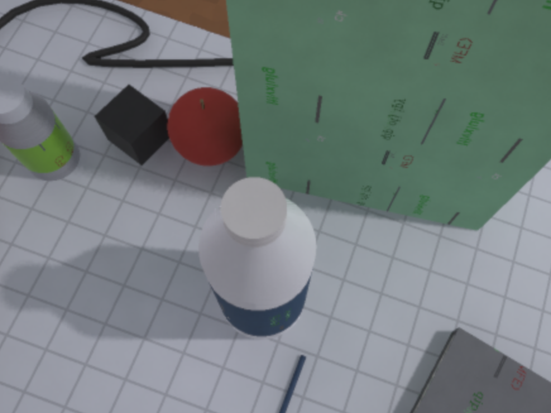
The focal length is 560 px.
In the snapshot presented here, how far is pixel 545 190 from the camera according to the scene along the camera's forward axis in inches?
18.33

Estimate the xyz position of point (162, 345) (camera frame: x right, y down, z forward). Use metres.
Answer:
(-0.083, 0.103, 0.420)

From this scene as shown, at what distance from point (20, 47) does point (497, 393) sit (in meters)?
0.48

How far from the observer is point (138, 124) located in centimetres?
44.5

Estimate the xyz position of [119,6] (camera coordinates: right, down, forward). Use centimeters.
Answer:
(-13.9, -17.8, 52.4)

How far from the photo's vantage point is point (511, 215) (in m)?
0.46

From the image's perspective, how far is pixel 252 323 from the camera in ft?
1.18

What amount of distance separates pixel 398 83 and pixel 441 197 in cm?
13.9

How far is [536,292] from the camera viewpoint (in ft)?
1.42

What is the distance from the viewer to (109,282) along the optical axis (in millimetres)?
438

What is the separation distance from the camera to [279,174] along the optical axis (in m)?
0.44

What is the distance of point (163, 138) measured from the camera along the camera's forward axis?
1.557 ft

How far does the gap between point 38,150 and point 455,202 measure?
308mm

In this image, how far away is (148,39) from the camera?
1.703ft

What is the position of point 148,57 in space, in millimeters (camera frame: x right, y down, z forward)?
(-111, -131, 512)
